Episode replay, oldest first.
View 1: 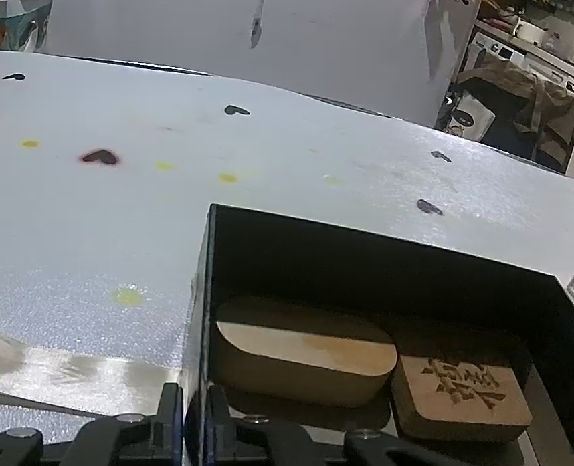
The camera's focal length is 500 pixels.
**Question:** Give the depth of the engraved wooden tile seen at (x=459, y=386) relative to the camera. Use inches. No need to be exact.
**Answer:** Looking through the camera, the engraved wooden tile seen at (x=459, y=386) is about 9 inches away.

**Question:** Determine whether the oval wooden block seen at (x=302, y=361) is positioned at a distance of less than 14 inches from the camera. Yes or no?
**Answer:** Yes.

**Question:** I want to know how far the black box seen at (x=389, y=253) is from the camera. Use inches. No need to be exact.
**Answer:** The camera is separated from the black box seen at (x=389, y=253) by 9 inches.

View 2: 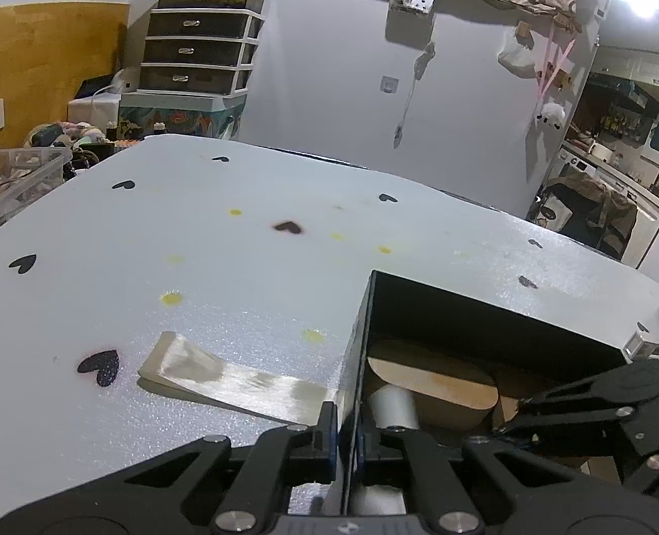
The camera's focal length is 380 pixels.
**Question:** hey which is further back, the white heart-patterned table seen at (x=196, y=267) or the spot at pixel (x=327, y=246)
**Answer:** Of the white heart-patterned table seen at (x=196, y=267) and the spot at pixel (x=327, y=246), the more distant from the viewpoint is the spot at pixel (x=327, y=246).

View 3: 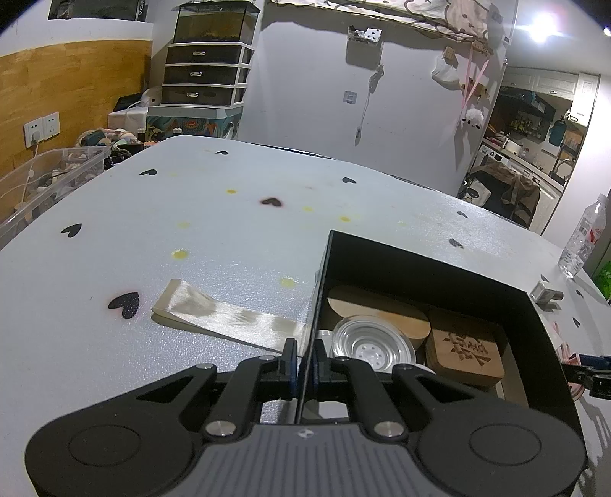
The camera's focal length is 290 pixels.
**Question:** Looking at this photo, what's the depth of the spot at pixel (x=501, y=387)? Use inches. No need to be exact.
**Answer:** Looking through the camera, the spot at pixel (x=501, y=387) is about 8 inches away.

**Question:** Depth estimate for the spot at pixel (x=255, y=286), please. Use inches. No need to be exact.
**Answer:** From the viewpoint of this photo, the spot at pixel (x=255, y=286) is 10 inches away.

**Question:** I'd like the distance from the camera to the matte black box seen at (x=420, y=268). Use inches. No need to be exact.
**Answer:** Relative to the camera, the matte black box seen at (x=420, y=268) sits at a depth of 8 inches.

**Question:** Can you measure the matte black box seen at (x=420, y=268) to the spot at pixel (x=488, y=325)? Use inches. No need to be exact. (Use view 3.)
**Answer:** The real-world distance between the matte black box seen at (x=420, y=268) and the spot at pixel (x=488, y=325) is approximately 4 inches.

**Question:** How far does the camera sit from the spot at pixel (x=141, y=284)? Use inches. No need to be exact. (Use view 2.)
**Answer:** The estimated depth of the spot at pixel (x=141, y=284) from the camera is 10 inches.

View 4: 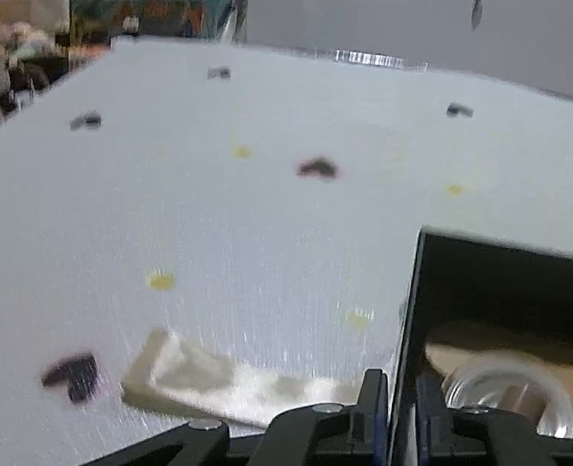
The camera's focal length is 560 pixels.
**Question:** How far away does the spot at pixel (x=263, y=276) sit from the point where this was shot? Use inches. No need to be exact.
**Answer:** The spot at pixel (x=263, y=276) is at a depth of 12 inches.

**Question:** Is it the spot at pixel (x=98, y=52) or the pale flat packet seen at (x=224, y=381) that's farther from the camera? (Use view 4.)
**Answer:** Between the pale flat packet seen at (x=224, y=381) and the spot at pixel (x=98, y=52), the one that lies farther from the camera is the spot at pixel (x=98, y=52).

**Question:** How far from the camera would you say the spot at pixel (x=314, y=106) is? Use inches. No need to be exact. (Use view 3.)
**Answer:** Judging by eye, the spot at pixel (x=314, y=106) is 44 inches from the camera.

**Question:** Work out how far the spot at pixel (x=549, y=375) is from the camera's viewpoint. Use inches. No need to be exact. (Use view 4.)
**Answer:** The spot at pixel (x=549, y=375) has a depth from the camera of 8 inches.

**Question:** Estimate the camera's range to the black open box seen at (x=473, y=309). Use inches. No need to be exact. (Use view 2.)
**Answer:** The scene depth at the black open box seen at (x=473, y=309) is 9 inches.

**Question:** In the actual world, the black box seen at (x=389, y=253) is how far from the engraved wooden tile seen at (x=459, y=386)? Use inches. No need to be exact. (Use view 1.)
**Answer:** Taking depth into account, the black box seen at (x=389, y=253) and the engraved wooden tile seen at (x=459, y=386) are 3 inches apart.

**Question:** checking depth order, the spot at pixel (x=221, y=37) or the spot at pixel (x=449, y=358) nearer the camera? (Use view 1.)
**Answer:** Depth-wise, of the spot at pixel (x=221, y=37) and the spot at pixel (x=449, y=358), the nearer is the spot at pixel (x=449, y=358).

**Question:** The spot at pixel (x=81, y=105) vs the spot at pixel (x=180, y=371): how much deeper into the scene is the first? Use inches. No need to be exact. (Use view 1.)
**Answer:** Depth-wise, the spot at pixel (x=81, y=105) exceeds the spot at pixel (x=180, y=371) by 9 inches.

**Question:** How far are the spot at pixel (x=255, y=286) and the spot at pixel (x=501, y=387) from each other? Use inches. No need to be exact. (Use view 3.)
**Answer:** The estimated distance from the spot at pixel (x=501, y=387) to the spot at pixel (x=255, y=286) is 10 inches.

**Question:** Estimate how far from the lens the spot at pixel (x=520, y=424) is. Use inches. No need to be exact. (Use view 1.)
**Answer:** In camera coordinates, the spot at pixel (x=520, y=424) has a depth of 8 inches.

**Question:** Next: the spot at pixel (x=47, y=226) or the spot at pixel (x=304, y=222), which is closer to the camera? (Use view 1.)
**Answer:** Of the spot at pixel (x=47, y=226) and the spot at pixel (x=304, y=222), the lower depth value goes to the spot at pixel (x=304, y=222).

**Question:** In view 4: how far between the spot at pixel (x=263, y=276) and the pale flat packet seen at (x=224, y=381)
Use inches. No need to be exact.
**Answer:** Measured point to point, the spot at pixel (x=263, y=276) and the pale flat packet seen at (x=224, y=381) are 3 inches apart.

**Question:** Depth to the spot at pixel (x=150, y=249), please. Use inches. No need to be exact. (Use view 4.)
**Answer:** The spot at pixel (x=150, y=249) has a depth from the camera of 13 inches.

